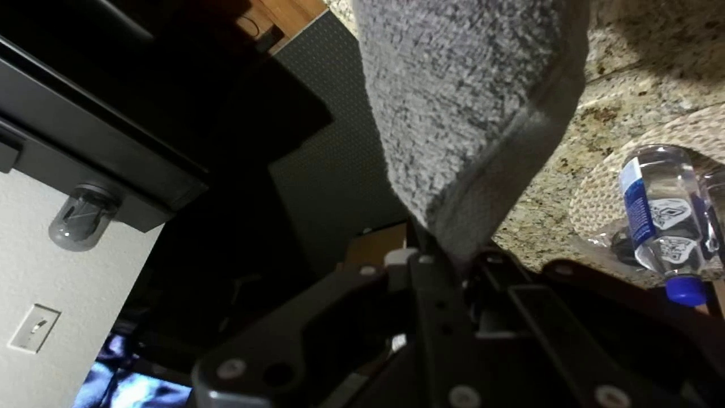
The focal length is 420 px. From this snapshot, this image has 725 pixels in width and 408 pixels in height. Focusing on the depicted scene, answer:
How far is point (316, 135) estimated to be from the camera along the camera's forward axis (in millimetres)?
2054

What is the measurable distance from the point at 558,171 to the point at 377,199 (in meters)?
1.837

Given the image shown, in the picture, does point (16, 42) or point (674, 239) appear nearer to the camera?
point (674, 239)

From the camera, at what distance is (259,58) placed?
5.715 feet

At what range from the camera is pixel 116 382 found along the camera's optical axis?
2.567 m

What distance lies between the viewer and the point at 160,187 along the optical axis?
3.849ft

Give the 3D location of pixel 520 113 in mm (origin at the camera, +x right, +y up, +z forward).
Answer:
(44, 26, 119)

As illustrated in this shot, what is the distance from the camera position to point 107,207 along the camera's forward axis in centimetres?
121.2

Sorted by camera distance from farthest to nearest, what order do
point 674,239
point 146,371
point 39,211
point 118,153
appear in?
point 146,371
point 39,211
point 118,153
point 674,239

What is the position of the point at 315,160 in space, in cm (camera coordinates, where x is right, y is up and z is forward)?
(-26.6, 23.5, 219.8)

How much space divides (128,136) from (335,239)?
181.0 centimetres

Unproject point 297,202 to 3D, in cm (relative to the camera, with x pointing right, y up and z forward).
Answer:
(-41.0, 1.4, 250.6)

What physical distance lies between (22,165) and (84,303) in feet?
1.376

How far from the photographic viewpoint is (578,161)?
1.740ft

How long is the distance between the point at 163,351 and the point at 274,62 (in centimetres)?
190.8

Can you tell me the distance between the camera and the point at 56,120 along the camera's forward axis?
3.276 ft

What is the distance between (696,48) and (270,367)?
49.7 centimetres

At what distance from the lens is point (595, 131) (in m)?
0.487

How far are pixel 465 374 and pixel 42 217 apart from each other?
1440mm

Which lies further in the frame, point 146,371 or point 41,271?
point 146,371

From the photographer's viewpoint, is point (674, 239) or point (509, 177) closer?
point (509, 177)

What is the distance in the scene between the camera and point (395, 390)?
0.081m

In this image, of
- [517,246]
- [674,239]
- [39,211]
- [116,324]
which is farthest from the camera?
[116,324]
